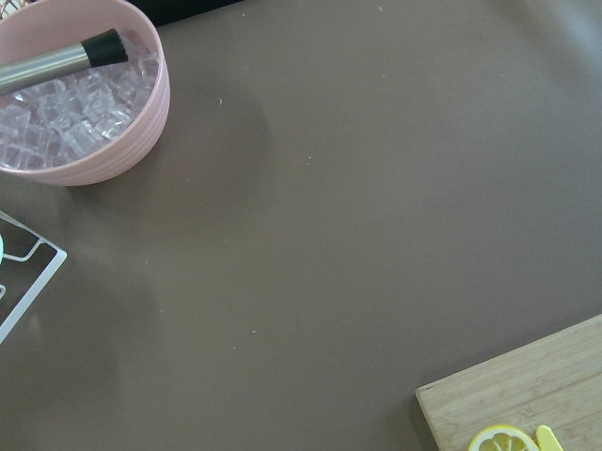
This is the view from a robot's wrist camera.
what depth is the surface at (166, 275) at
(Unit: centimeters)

42cm

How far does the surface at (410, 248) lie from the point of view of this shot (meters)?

0.41m

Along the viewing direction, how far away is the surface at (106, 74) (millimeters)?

423mm

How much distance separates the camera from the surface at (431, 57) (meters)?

0.48m

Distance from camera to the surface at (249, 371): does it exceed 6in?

Yes

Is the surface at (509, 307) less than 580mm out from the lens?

Yes

